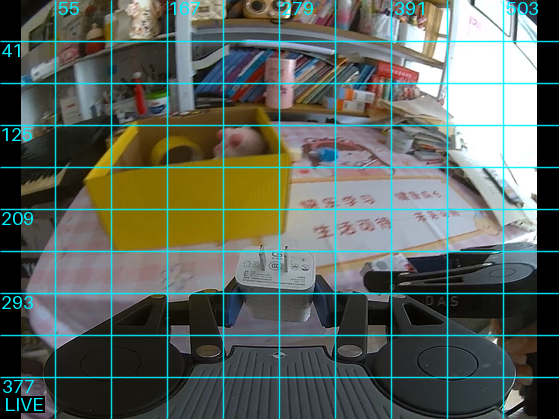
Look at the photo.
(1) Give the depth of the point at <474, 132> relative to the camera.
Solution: 82.7 cm
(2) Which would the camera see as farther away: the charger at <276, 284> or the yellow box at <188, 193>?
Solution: the yellow box
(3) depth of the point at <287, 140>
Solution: 58.3 cm
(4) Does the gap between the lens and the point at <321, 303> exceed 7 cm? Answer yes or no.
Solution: yes
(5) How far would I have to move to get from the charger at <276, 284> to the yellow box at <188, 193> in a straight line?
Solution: 17.3 cm
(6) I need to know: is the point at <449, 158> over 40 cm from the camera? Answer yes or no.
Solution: yes
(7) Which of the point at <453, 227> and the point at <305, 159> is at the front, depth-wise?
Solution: the point at <453, 227>
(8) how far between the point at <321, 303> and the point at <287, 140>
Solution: 53.5 cm
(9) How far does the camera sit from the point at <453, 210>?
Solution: 40.8 cm
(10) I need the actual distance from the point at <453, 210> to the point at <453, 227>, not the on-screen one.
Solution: 6.6 cm
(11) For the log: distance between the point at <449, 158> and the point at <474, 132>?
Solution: 55.6 cm
